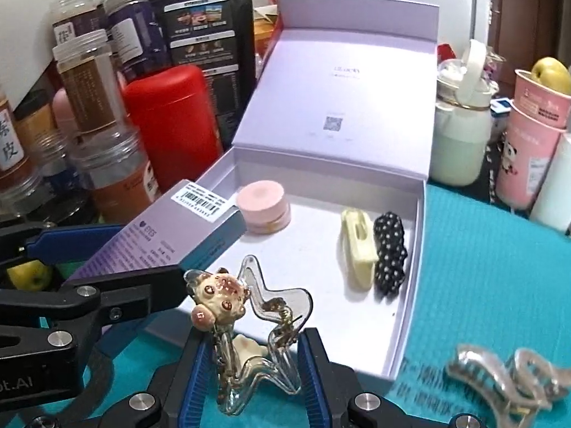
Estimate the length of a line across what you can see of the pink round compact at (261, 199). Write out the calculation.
Actual size: about 5.6 cm
Endpoints: (255, 182), (273, 232)
Size in the image = sqrt((273 - 255)^2 + (232 - 182)^2) = 53 px
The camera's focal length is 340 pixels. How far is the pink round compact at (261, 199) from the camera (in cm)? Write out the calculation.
Distance from the camera = focal length * actual size / size in the image = 340 * 5.6 / 53 = 35.9 cm
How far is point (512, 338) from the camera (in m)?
0.23
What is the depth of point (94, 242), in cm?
16.2
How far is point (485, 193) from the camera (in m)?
0.39
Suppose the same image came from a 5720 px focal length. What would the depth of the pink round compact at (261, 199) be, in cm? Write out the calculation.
Distance from the camera = focal length * actual size / size in the image = 5720 * 5.6 / 53 = 604.4 cm
